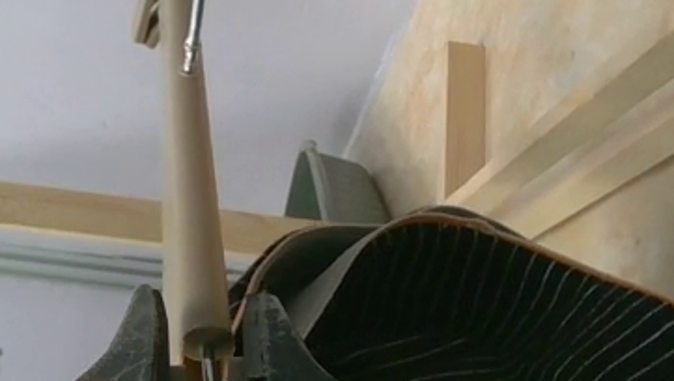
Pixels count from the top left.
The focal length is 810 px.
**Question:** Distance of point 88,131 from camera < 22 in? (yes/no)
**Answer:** no

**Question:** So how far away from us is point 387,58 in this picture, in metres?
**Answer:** 0.732 m

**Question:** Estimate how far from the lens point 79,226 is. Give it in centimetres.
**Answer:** 41.2 cm

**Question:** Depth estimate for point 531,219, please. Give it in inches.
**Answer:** 14.6 in

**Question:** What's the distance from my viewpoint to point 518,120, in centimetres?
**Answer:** 43.5 cm

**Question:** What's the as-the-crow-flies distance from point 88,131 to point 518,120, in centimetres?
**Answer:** 52.2 cm

